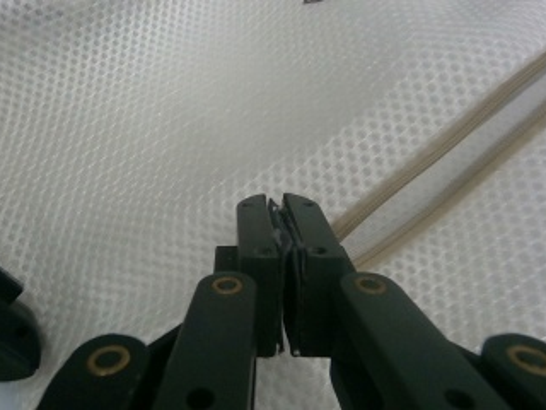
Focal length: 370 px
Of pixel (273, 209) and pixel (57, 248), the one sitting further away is pixel (57, 248).
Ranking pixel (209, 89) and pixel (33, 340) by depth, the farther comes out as pixel (209, 89).
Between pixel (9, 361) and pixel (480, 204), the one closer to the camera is pixel (9, 361).
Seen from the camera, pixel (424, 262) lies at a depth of 128 mm.
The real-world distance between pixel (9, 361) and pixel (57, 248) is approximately 40 mm.
